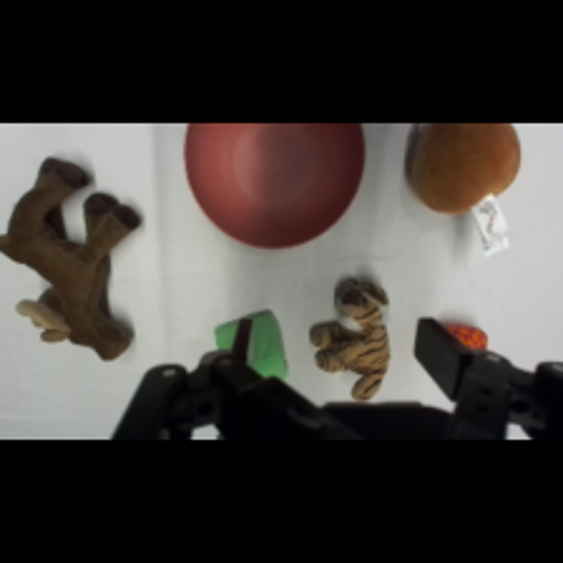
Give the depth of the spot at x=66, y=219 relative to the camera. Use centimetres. 36.8 cm
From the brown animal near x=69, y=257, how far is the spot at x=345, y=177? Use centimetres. 31.4 cm
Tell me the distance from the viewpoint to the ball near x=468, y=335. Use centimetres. 37.0 cm
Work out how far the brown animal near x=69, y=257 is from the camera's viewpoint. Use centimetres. 33.6 cm
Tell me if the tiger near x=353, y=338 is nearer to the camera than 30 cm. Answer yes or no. no
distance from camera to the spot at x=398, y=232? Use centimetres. 37.6 cm
